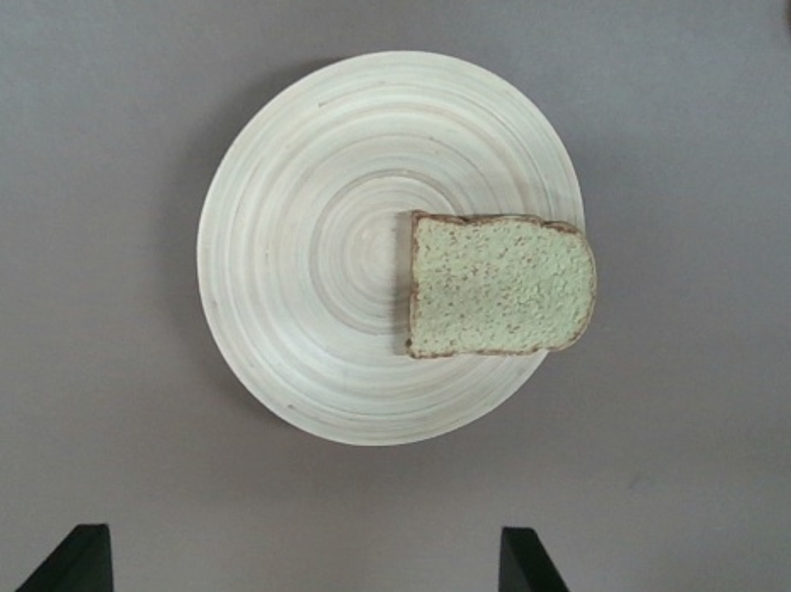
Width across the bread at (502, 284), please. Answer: 5.5 in.
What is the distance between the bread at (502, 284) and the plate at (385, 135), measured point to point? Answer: 5.8 in.
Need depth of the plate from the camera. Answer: 19.2 in.
